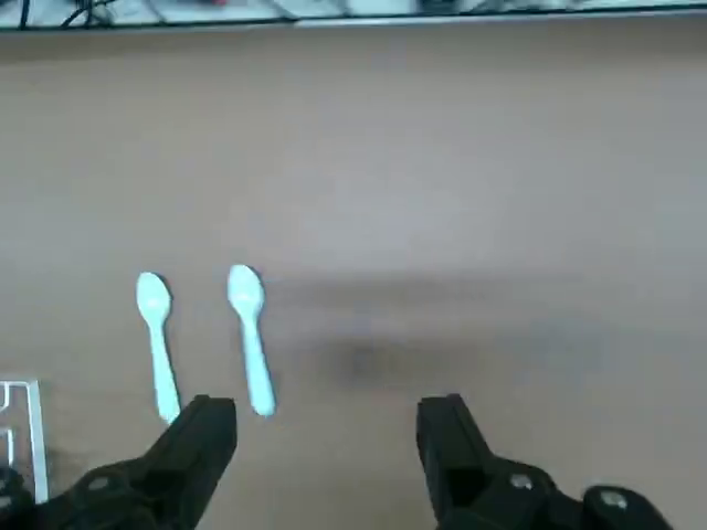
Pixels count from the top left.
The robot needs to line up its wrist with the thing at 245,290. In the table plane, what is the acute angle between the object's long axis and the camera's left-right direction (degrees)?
85 deg
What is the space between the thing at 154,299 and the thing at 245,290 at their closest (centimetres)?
6.0 cm
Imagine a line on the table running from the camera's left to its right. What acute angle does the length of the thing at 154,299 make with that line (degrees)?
82 deg
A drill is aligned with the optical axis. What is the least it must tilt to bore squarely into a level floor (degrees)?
4 deg
